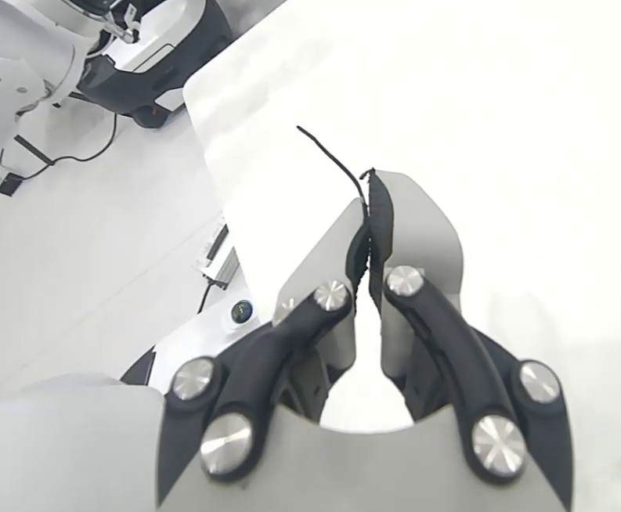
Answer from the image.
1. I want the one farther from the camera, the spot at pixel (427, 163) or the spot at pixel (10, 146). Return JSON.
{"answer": "spot at pixel (10, 146)"}
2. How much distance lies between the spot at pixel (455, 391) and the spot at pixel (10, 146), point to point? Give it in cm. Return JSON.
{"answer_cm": 348.0}
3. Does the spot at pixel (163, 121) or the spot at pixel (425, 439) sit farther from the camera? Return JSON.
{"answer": "spot at pixel (163, 121)"}
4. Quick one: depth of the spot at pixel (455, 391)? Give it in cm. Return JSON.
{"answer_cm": 6.7}
